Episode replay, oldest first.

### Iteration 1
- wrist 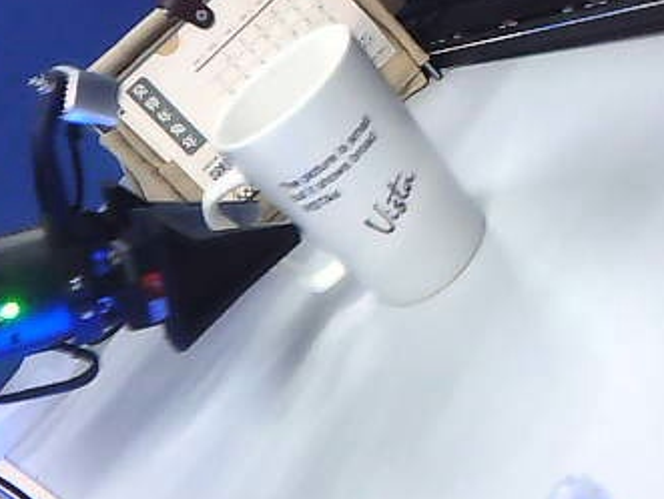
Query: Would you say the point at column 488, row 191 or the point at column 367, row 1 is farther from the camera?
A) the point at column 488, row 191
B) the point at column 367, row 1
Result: B)
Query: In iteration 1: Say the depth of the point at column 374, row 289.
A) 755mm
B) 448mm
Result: B)

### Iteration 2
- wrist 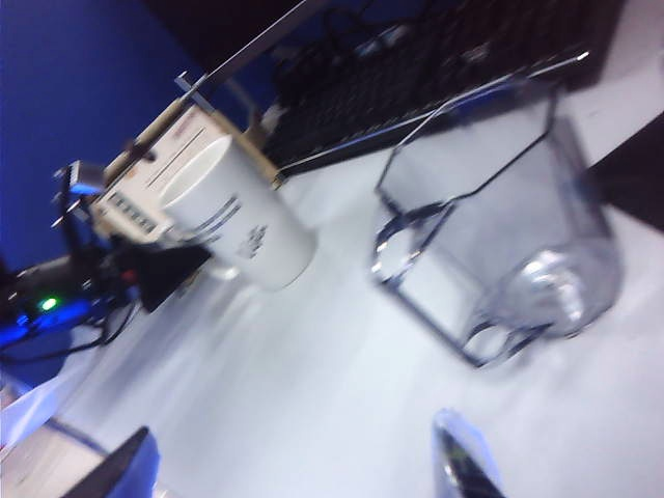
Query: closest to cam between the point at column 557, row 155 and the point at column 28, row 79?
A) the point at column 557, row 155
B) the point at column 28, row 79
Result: A)
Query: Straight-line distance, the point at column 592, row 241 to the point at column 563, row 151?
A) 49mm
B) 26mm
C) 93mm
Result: A)
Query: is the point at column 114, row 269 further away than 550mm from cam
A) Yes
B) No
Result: B)
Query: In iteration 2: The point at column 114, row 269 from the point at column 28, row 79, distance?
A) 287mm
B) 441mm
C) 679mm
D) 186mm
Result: B)
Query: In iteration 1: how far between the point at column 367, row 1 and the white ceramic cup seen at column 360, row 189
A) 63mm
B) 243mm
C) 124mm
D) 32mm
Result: B)
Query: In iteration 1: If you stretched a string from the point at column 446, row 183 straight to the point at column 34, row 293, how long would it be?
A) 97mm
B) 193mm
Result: B)
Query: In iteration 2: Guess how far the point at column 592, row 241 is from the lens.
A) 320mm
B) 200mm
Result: B)
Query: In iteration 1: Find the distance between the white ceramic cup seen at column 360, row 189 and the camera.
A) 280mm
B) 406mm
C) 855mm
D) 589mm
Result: B)
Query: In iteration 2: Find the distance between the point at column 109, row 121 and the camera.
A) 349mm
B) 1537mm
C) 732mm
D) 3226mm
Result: C)
